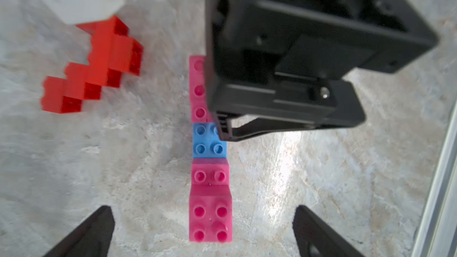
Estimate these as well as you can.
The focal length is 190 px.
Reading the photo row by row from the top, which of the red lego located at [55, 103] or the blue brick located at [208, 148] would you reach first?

The red lego

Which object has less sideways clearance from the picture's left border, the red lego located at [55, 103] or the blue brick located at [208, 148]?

The red lego

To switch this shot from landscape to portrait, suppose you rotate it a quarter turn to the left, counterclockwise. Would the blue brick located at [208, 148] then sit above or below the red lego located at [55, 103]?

Above

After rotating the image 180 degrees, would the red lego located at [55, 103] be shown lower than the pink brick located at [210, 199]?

Yes

